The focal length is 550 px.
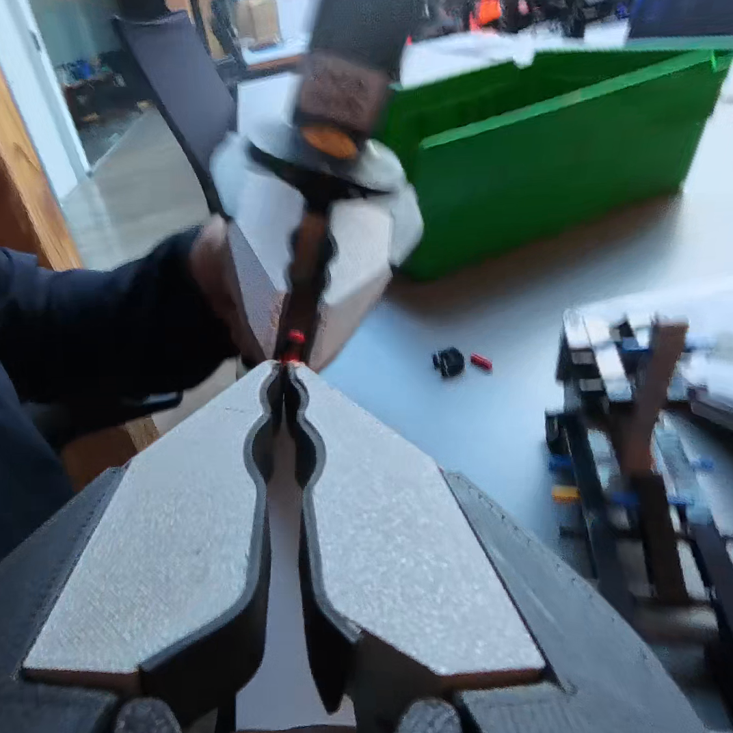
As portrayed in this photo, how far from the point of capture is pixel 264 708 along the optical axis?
178mm

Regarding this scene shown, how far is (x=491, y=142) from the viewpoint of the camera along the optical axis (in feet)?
1.313

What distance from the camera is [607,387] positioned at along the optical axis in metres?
0.213

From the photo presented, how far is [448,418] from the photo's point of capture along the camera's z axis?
0.303 meters

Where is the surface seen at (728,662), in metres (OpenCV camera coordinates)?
(0.104, 0.089, 0.173)

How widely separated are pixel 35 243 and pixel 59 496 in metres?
0.728

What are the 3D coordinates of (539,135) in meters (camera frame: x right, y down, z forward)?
(0.111, -0.155, 0.419)

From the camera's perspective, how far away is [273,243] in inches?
7.84

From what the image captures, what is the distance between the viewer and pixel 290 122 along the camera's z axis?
0.273 meters

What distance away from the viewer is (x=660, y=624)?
7.12 inches

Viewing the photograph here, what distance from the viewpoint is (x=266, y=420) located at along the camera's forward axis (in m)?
0.108

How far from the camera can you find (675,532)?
7.95 inches

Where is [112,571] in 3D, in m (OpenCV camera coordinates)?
(-0.036, 0.029, 0.069)
